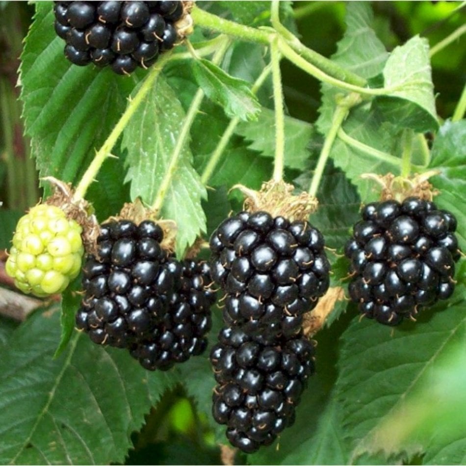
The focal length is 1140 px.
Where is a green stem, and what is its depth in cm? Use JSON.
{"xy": [266, 40], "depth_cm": 23.7}
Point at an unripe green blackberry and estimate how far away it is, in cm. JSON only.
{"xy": [44, 251], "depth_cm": 21.6}
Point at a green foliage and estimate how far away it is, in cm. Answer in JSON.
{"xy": [157, 158], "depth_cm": 24.3}
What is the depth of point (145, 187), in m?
0.238
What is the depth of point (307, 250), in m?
0.215
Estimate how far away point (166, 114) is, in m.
0.243
